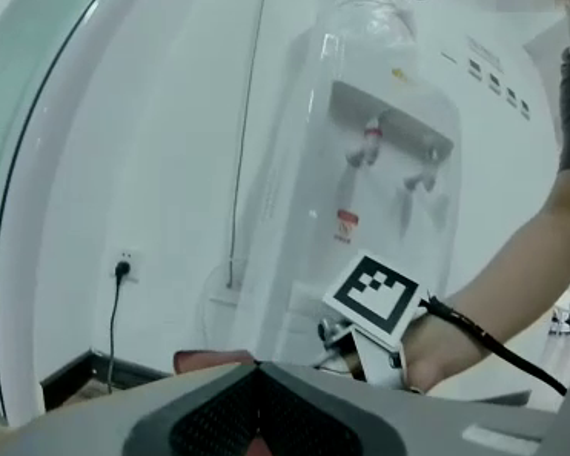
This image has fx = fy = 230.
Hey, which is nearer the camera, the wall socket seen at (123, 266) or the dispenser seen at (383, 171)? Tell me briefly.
Pretty sure it's the dispenser.
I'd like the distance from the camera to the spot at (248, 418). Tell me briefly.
Looks like 7.9 centimetres.
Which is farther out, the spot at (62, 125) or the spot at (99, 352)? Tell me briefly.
My answer is the spot at (99, 352).
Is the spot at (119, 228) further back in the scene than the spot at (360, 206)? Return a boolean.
true
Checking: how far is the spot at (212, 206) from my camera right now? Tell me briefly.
That's 55.4 centimetres.
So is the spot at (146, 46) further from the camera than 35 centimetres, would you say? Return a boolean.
true
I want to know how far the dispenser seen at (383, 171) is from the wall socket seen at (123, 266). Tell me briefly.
It's about 61.1 centimetres.
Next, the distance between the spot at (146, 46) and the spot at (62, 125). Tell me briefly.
Approximately 37.5 centimetres.
